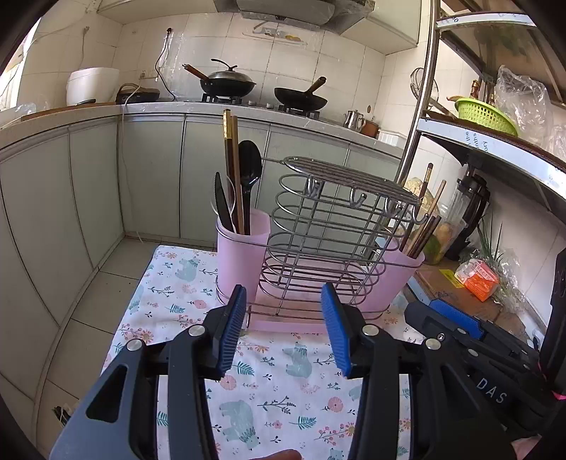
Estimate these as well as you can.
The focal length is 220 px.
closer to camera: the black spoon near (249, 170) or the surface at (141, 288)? the black spoon near (249, 170)
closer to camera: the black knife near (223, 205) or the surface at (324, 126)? the black knife near (223, 205)
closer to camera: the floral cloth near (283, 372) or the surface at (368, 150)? the floral cloth near (283, 372)
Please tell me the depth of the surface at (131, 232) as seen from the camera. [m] about 1.052 meters
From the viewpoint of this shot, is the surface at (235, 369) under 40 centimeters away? yes
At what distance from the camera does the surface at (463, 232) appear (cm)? about 54.5 centimeters
